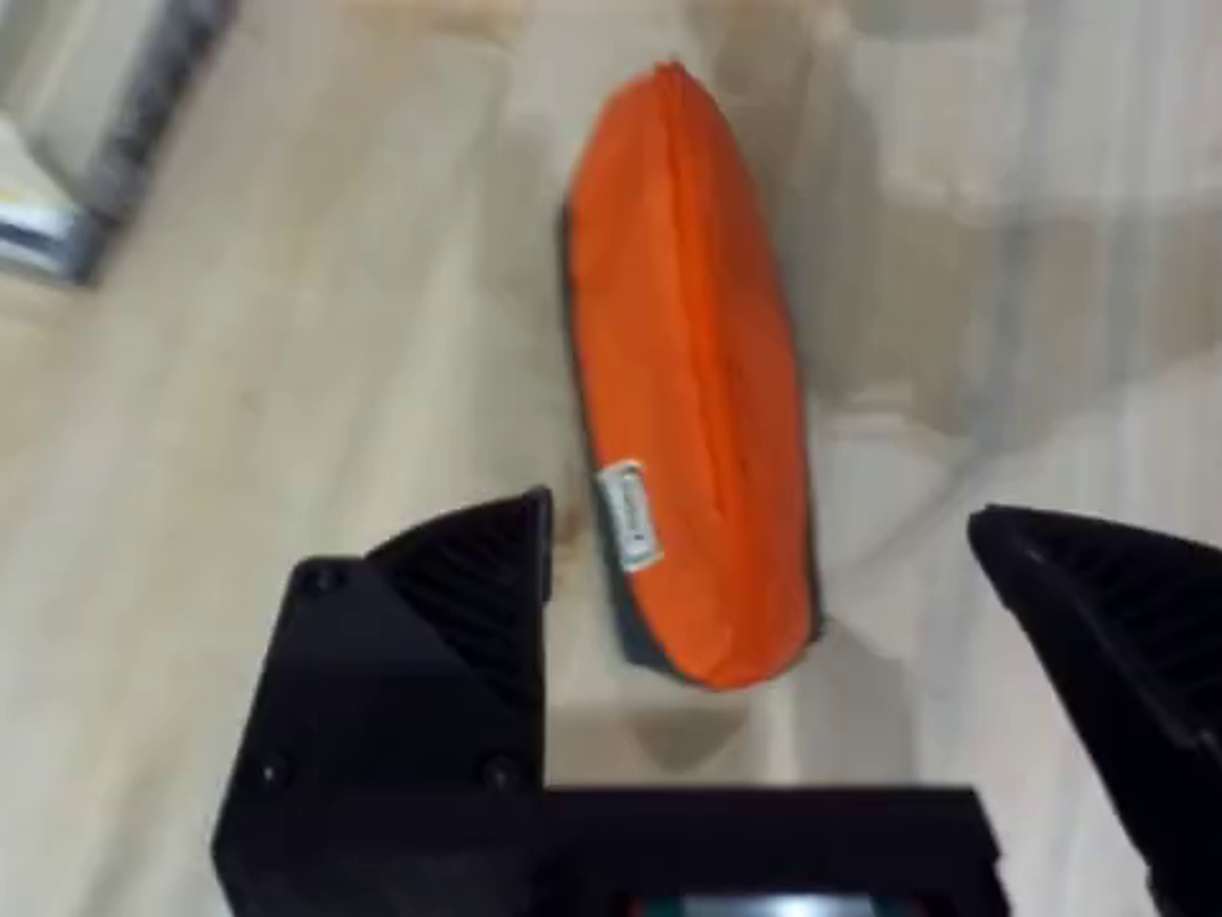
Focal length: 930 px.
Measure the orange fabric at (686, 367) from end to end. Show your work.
Actual size ≈ 22.2 cm
Endpoints: (639, 79), (739, 685)
Apparent size = √((739 − 639)² + (685 − 79)²) = 614 px
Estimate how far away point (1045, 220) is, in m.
0.419
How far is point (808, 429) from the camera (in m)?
0.388
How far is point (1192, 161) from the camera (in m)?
0.429
